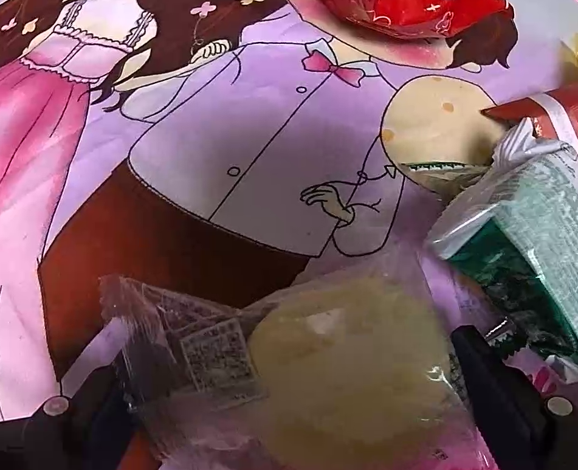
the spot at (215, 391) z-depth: 96 millimeters
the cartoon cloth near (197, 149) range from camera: 134 millimeters
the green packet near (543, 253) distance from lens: 80 millimeters
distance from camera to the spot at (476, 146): 140 millimeters
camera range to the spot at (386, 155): 136 millimeters
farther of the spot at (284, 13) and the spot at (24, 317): The spot at (284, 13)
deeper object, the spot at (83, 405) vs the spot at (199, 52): The spot at (199, 52)
